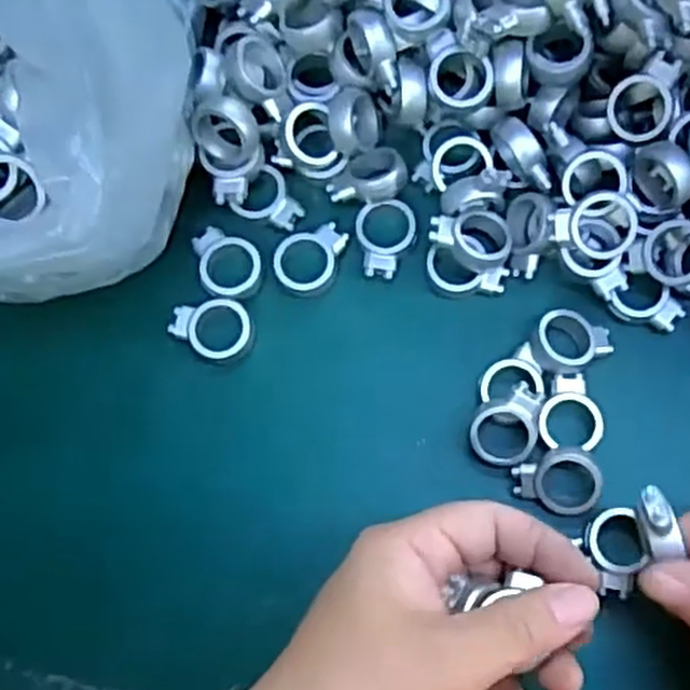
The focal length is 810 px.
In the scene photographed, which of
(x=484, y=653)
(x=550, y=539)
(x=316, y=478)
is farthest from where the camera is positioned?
(x=316, y=478)

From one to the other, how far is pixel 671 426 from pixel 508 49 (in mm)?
165

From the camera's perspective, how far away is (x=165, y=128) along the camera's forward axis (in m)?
0.30

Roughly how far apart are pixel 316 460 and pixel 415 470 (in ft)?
0.14

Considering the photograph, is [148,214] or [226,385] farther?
[226,385]

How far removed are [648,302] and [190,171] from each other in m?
0.20

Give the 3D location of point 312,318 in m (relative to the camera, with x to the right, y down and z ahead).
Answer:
(-0.013, -0.011, 0.344)

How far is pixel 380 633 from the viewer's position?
0.23 metres

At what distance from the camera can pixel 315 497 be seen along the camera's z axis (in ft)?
1.09

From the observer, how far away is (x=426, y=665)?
0.717 feet

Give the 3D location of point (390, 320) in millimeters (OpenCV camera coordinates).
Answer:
(20, -10, 341)

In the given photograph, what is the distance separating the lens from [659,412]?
0.32 meters

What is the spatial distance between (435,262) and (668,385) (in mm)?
109

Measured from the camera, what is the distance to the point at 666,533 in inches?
9.71

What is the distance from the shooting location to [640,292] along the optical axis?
1.057 feet

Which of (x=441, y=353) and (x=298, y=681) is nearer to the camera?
(x=298, y=681)

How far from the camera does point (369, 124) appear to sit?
0.35 metres

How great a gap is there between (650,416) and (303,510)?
0.482 ft

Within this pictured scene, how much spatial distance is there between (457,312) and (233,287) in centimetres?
9.4

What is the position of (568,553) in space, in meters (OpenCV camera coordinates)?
(0.073, 0.068, 0.254)

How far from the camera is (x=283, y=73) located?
0.35 m

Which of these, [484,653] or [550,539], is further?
[550,539]

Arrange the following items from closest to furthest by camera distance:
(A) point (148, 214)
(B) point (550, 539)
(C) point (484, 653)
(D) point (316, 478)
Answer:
(C) point (484, 653) < (B) point (550, 539) < (A) point (148, 214) < (D) point (316, 478)
